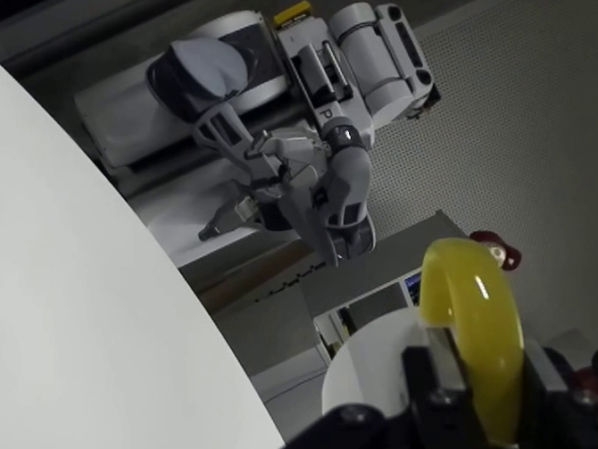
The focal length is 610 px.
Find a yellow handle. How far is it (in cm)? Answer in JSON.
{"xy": [483, 331], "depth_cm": 15.3}
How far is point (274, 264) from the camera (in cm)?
280.9
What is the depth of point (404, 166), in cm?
278.0
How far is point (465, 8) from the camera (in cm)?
260.2
